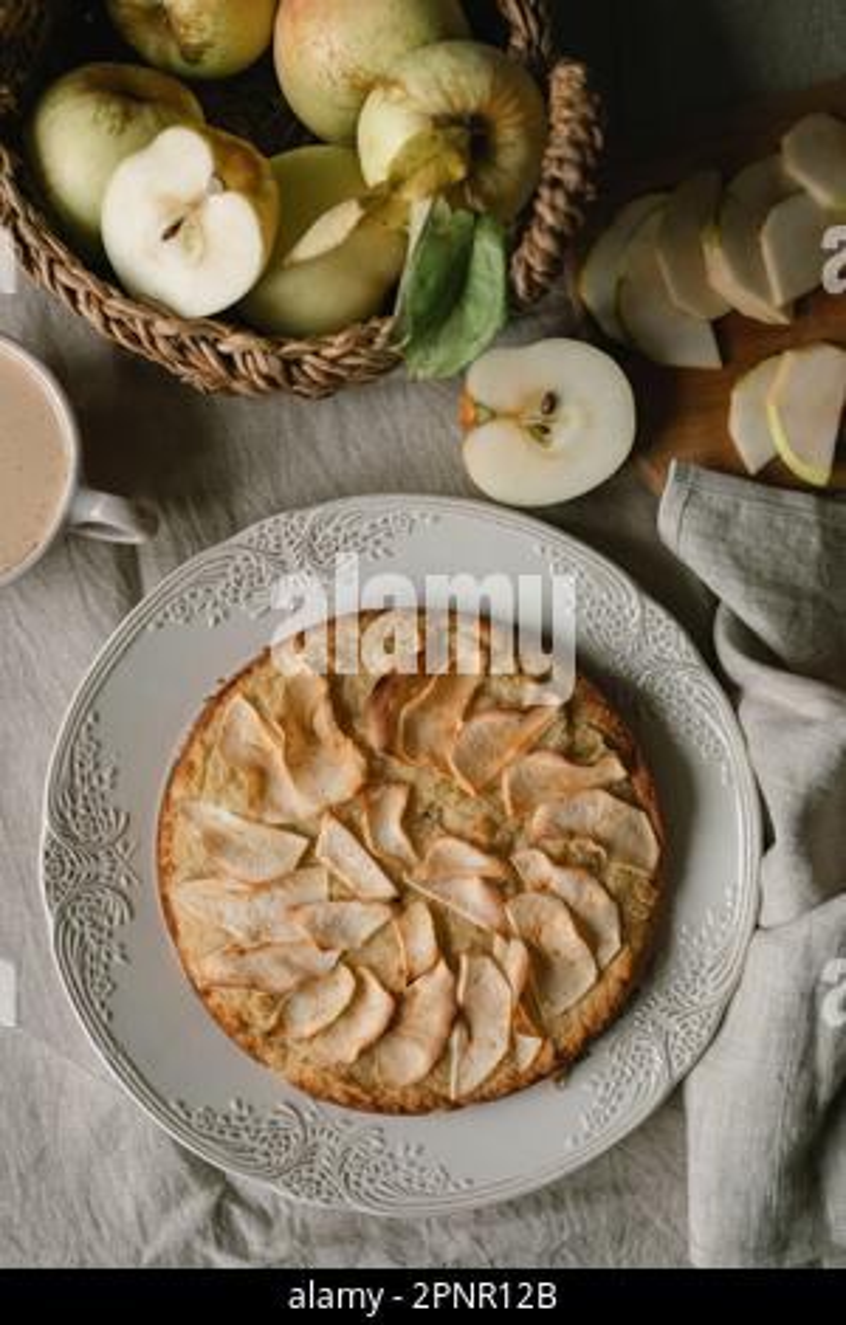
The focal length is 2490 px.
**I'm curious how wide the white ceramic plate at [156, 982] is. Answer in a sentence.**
To fit around the white ceramic plate at [156, 982], the fingers should spread 29.5 cm.

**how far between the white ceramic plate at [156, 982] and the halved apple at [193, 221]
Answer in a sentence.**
As the crow flies, the white ceramic plate at [156, 982] to the halved apple at [193, 221] is 30.9 cm.

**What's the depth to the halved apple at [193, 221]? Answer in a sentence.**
In this image, the depth of the halved apple at [193, 221] is roughly 95.4 cm.

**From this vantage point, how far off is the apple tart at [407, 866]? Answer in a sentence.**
The picture puts the apple tart at [407, 866] at a depth of 102.4 cm.

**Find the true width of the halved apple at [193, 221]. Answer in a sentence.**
A gripper closing on the halved apple at [193, 221] needs an opening of about 7.0 cm.

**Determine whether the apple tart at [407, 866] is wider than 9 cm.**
yes

